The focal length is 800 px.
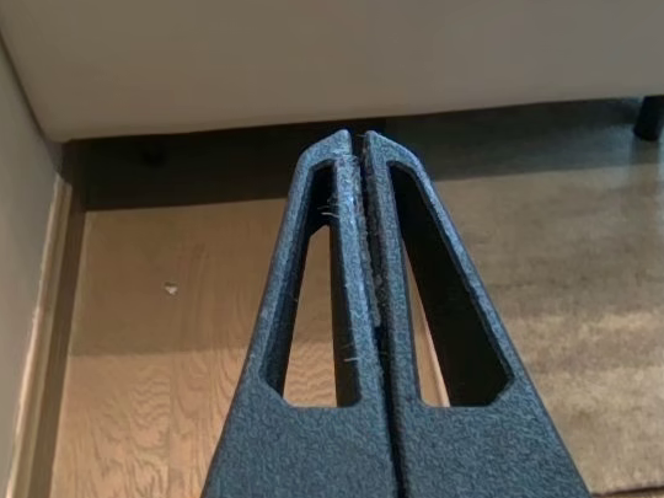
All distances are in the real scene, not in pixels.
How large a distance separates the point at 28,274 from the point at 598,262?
0.631 m

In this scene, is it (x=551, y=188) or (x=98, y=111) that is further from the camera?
(x=551, y=188)

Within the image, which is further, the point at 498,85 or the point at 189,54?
the point at 498,85

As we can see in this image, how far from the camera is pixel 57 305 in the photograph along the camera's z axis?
86.1cm

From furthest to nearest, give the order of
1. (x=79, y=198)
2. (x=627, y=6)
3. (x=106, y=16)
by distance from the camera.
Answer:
(x=79, y=198) → (x=627, y=6) → (x=106, y=16)

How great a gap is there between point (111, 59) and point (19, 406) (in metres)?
0.348

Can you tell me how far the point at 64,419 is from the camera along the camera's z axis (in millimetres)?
833

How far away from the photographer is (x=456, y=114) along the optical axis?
42.75 inches

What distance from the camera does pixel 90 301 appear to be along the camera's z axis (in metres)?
0.922

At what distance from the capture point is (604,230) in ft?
3.194

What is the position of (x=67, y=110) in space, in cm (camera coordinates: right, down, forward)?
(-28.1, -14.6, 83.0)

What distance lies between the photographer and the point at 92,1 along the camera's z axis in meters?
0.726

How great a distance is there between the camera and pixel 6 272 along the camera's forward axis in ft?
2.446

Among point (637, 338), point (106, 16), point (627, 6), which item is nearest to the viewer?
point (106, 16)

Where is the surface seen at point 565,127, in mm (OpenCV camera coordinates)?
(306, -161, 1074)

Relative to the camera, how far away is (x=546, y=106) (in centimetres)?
109.5

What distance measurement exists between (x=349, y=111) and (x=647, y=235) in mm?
388

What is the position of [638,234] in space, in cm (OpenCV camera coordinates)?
(36.0, -1.8, 96.9)

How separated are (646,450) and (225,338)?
17.45 inches

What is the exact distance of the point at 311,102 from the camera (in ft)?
2.838

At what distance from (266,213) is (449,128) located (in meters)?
0.274

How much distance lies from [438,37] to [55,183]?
0.468m

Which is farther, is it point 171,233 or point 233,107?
point 171,233
